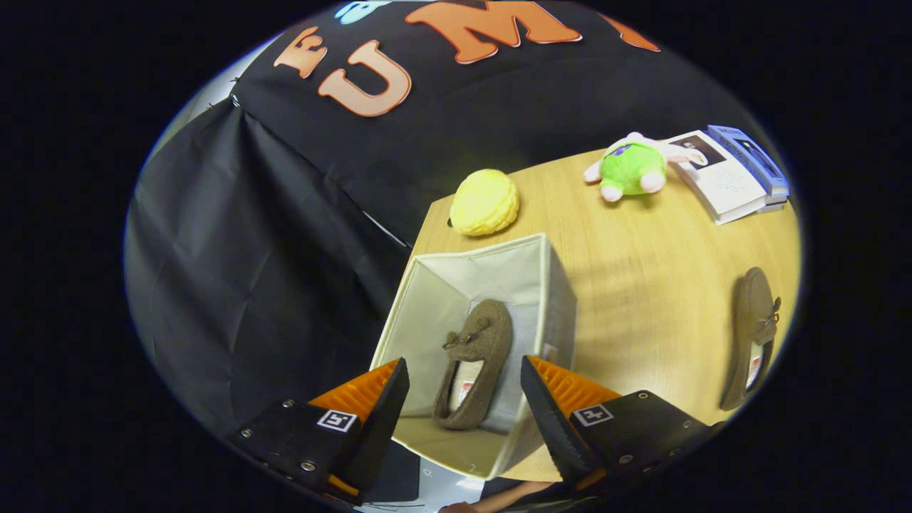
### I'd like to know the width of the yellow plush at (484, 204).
Around 15.0 cm

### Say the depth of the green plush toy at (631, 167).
Around 26.5 cm

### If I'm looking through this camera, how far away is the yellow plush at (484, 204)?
Around 44.4 cm

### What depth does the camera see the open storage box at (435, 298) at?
Around 31.2 cm

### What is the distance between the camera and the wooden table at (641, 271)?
Around 27.7 cm

